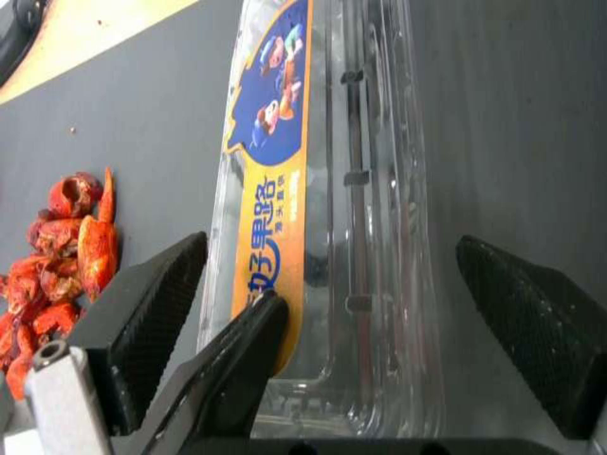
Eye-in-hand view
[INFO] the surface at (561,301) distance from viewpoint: 7.6 centimeters
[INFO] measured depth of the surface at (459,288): 13.0 centimeters
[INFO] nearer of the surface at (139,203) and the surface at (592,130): the surface at (592,130)
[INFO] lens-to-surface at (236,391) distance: 8.3 centimeters
